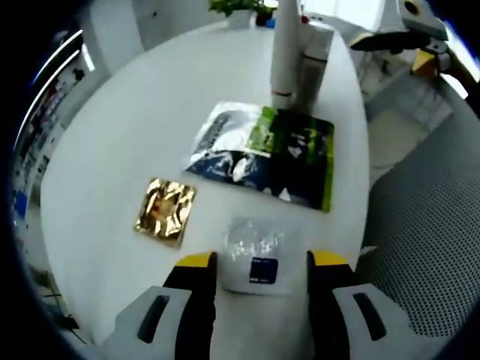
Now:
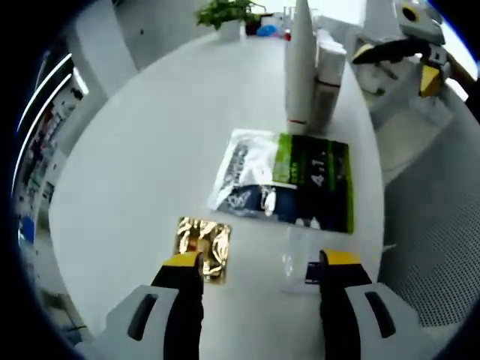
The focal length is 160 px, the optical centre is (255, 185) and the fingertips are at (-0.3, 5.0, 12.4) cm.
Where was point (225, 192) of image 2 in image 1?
[197, 155]
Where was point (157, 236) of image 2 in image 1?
[129, 196]
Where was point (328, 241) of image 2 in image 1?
[300, 218]
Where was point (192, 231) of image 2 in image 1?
[159, 192]
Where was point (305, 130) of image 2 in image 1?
[289, 105]
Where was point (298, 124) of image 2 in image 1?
[282, 97]
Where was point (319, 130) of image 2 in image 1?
[304, 107]
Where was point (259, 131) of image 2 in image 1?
[242, 103]
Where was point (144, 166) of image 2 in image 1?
[130, 132]
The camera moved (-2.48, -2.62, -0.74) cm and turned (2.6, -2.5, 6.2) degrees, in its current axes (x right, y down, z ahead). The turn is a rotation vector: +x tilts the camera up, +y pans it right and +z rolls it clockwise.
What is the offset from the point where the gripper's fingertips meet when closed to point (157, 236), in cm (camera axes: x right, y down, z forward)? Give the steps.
Same point in image 1: (129, 196)
Lens distortion: too large to triangulate
Estimated depth ≈ 16.0 cm
Right of the camera ≈ -11.9 cm
Down from the camera ≈ 6.2 cm
From the fingertips = (right, down, depth) - fingertips = (-11.9, 6.2, 16.0) - (-0.3, 5.0, 12.4) = (-11.6, 1.2, 3.6) cm
Between the fingers? no
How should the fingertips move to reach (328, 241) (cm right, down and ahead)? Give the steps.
Same point in image 1: (300, 218)
Lens distortion: too large to triangulate
Estimated depth ≈ 14.1 cm
Right of the camera ≈ 7.3 cm
Down from the camera ≈ 5.7 cm
From the fingertips = (right, down, depth) - fingertips = (7.3, 5.7, 14.1) - (-0.3, 5.0, 12.4) = (7.6, 0.7, 1.7) cm
Between the fingers? no
